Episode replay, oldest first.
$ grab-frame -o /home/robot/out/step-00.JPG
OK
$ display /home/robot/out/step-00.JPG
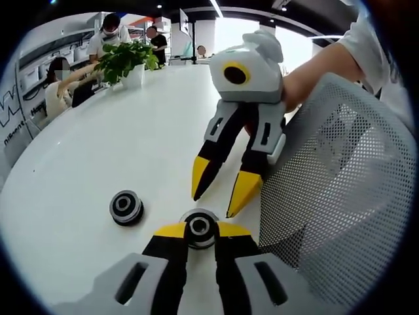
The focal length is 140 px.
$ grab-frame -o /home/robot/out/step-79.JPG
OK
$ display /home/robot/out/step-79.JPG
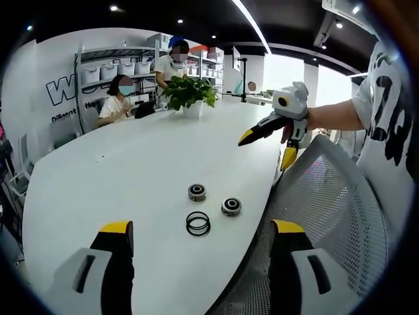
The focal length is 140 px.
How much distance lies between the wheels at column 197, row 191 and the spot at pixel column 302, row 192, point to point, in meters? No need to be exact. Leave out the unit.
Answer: 0.23
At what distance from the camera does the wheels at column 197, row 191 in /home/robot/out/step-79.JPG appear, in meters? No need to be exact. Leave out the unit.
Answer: 0.30
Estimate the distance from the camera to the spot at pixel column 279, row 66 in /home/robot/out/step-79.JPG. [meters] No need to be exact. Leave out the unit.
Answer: 3.74
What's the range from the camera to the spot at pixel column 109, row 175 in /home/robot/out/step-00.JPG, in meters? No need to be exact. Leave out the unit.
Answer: 0.18
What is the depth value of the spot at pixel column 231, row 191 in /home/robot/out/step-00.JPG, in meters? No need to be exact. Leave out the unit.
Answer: 0.17
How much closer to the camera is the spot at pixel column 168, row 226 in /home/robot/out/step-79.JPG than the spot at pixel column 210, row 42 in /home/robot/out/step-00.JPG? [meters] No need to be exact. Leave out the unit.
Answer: 3.32
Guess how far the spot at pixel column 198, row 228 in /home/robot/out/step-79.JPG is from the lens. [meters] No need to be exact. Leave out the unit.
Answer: 0.24
